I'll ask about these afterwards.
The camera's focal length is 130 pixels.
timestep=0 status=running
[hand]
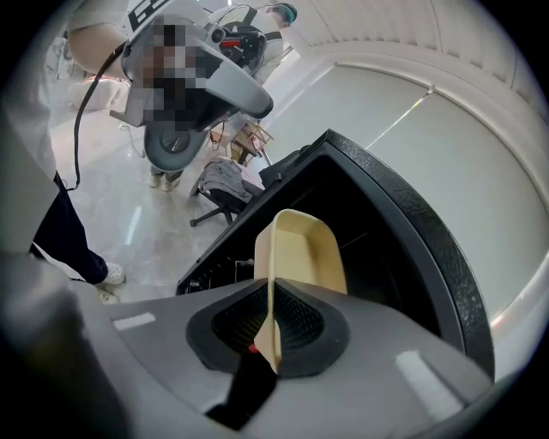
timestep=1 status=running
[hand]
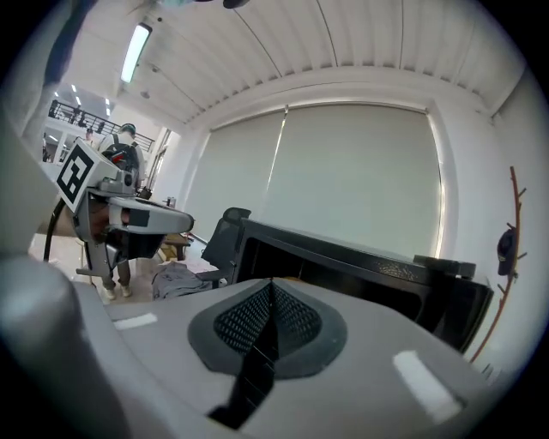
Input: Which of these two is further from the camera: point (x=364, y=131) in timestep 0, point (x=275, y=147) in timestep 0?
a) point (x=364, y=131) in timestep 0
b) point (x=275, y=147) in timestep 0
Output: b)
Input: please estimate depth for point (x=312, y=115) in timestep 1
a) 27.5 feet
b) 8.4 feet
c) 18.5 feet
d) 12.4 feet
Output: b)
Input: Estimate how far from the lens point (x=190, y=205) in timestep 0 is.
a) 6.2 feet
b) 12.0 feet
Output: a)
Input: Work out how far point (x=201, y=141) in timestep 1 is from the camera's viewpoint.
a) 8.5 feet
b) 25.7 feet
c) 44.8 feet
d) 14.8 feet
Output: d)
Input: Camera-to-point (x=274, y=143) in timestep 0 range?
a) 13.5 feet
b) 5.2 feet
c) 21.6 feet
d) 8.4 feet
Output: a)
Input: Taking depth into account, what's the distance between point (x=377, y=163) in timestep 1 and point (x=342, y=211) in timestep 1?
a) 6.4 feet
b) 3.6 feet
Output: b)
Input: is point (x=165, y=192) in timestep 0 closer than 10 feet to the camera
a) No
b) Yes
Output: b)
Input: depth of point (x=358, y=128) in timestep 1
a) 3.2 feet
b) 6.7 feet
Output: b)
